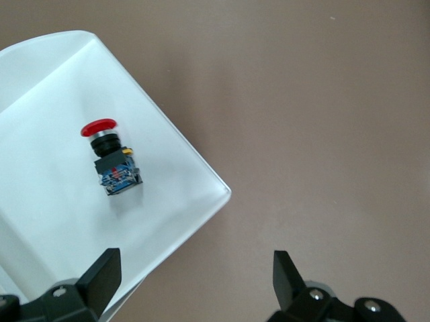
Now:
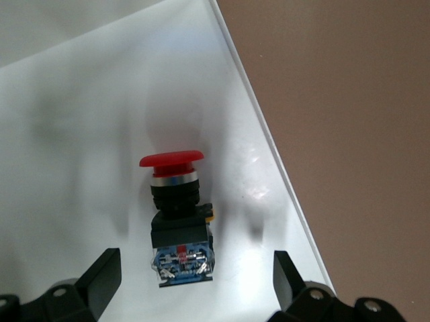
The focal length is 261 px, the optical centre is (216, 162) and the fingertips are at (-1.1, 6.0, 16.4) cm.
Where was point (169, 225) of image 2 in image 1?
[104, 159]
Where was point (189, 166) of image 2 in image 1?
[108, 126]
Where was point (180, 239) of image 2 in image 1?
[111, 164]
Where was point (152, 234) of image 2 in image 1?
[96, 167]
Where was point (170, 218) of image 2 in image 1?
[104, 156]
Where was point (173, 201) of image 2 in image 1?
[102, 145]
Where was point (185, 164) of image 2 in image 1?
[105, 126]
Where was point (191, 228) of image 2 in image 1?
[116, 156]
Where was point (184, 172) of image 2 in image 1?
[105, 128]
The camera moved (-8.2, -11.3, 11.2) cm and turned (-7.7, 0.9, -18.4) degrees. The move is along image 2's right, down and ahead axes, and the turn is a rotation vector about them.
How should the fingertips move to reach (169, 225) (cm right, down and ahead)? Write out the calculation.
Match in image 1: (104, 159)
Lens distortion: small
With the camera's turn undone = (104, 159) rotated by (7.7, -0.9, 18.4) degrees = (109, 87)
Shift in y = 87 - 225 = -138 px
Pixels from centre = 87 - 162 = -75 px
Depth = (focal length * move down - pixels from centre * move ahead) / shift = (261 * (-11.3) - (-75) * 11.2) / (-138) = (-2949.3 - (-840)) / (-138) = -2109.3 / (-138) = 15.3 cm
Right of the camera = (x - centre x) * depth / focal length = (169 - 216) * 15.3 / 261 = -2.8 cm
Down from the camera = (y - centre y) * depth / focal length = (225 - 162) * 15.3 / 261 = 3.7 cm
Offset = (right, down, depth) - fingertips = (-2.8, 3.7, 15.3) - (-1.1, 6.0, 16.4) = (-1.7, -2.3, -1.1) cm
Between the fingers? no
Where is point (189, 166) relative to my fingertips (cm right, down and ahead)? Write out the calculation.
Match in image 1: (108, 126)
Lens distortion: small
With the camera's turn undone = (108, 126) rotated by (7.7, -0.9, 18.4) degrees = (123, 55)
Shift in y = 55 - 166 = -111 px
Pixels from centre = 55 - 162 = -107 px
Depth = (focal length * move down - pixels from centre * move ahead) / shift = (261 * (-11.3) - (-107) * 11.2) / (-111) = (-2949.3 - (-1198.4)) / (-111) = -1750.9 / (-111) = 15.8 cm
Right of the camera = (x - centre x) * depth / focal length = (189 - 216) * 15.8 / 261 = -1.6 cm
Down from the camera = (y - centre y) * depth / focal length = (166 - 162) * 15.8 / 261 = 0.2 cm
Offset = (right, down, depth) - fingertips = (-1.6, 0.2, 15.8) - (-1.1, 6.0, 16.4) = (-0.5, -5.8, -0.6) cm
Between the fingers? no
